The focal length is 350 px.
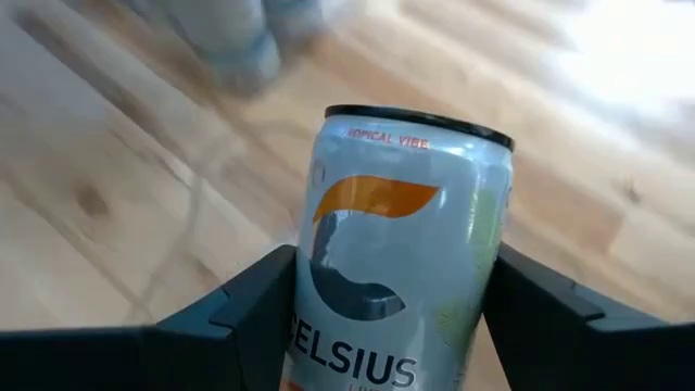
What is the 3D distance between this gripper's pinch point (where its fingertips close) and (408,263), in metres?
0.029

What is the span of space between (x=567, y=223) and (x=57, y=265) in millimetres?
366

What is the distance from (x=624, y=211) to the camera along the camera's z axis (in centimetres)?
24.9

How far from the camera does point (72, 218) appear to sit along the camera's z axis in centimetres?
26.4

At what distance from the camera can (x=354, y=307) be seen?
8.3cm

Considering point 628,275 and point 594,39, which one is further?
point 594,39

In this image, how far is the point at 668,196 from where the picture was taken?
25.1 cm

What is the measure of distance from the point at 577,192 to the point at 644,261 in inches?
2.39

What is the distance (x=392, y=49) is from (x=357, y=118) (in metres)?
0.249

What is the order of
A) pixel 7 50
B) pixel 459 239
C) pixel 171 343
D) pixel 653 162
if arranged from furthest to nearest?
pixel 7 50, pixel 653 162, pixel 459 239, pixel 171 343

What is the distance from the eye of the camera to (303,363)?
0.089 meters

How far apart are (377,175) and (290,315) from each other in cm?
4.6

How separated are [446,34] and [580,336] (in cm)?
30.2

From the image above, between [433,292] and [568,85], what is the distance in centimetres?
28.1

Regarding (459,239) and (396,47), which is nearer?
(459,239)

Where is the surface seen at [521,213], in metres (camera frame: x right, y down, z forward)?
(0.119, 0.012, 0.252)

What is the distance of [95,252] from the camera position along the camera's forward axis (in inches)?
10.03

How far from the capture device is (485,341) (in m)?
0.225

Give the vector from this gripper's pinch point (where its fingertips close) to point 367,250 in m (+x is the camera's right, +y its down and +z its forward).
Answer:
(-0.008, -0.006, -0.028)

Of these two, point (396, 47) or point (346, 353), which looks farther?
point (396, 47)

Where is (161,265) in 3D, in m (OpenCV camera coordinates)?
(-0.138, 0.049, 0.249)

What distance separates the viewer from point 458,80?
29.2 centimetres

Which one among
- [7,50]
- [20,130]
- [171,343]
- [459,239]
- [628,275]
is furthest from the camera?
[7,50]

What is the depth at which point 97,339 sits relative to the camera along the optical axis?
35mm

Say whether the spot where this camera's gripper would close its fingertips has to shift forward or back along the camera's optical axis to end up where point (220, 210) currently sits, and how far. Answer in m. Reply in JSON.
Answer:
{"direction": "forward", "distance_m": 0.153}

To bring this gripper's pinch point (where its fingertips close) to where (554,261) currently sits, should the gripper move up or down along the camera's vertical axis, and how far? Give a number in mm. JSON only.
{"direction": "down", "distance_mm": 26}

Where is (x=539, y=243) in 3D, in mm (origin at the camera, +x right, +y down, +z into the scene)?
(127, 33, 244)
